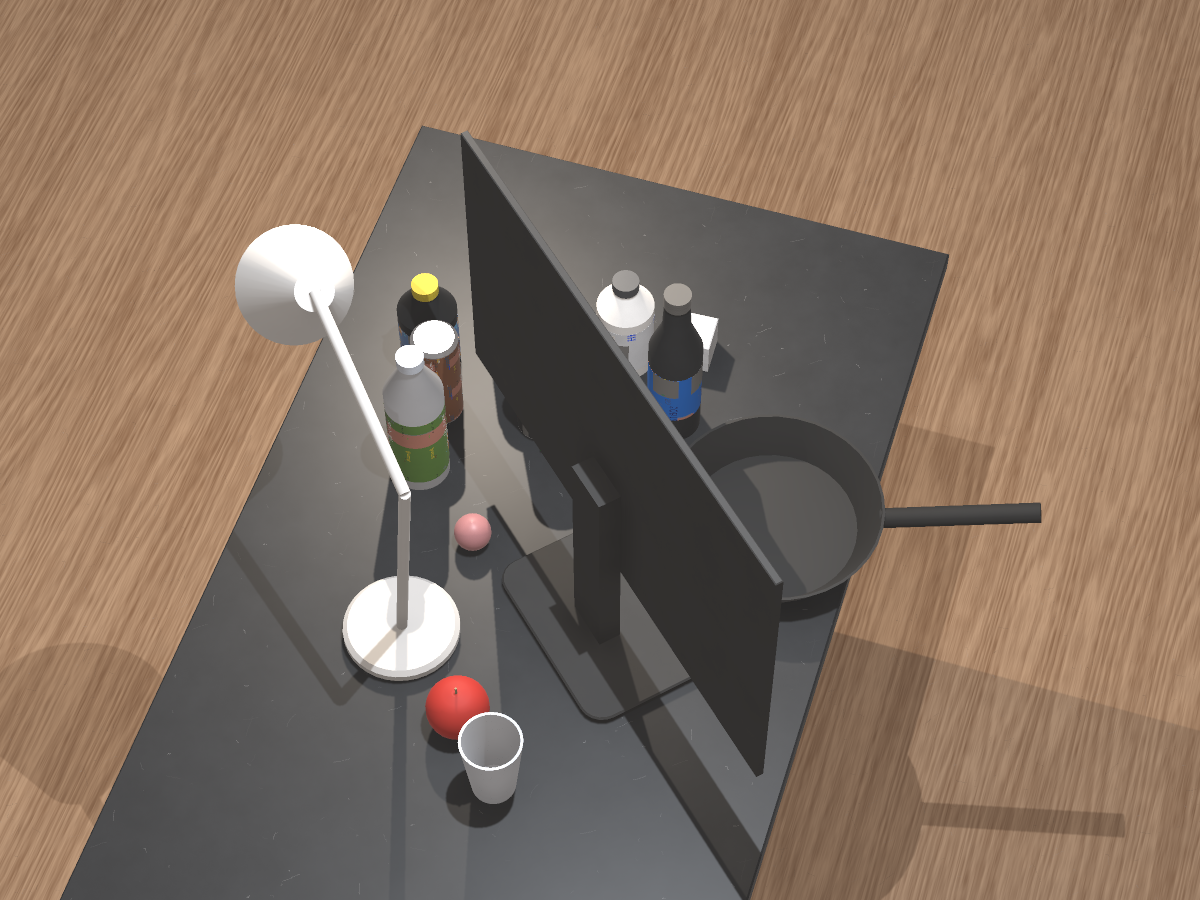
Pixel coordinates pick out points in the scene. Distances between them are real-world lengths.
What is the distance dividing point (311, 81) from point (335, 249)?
177.1 centimetres

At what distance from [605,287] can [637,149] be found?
3.881 ft

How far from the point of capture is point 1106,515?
3.867 metres

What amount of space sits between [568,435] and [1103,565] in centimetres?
136.4

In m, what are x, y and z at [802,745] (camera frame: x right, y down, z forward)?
(0.278, 0.406, 3.659)

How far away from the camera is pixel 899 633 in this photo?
12.329 feet

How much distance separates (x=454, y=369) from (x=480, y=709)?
1.320 ft

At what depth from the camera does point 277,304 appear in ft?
8.444

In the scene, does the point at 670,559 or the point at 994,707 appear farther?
the point at 994,707

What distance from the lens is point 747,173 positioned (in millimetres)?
4228

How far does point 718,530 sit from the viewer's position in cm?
238.5

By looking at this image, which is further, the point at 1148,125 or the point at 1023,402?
the point at 1148,125

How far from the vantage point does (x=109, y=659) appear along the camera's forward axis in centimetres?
373.7

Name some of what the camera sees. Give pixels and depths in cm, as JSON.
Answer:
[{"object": "bottle", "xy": [677, 361], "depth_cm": 287.0}, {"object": "cup", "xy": [491, 755], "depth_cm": 274.6}]

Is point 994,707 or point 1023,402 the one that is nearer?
point 994,707

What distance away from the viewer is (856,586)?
380.1 cm

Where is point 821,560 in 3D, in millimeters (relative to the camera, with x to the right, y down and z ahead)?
(241, 120, 2897)

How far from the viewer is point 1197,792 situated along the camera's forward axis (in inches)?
142.44
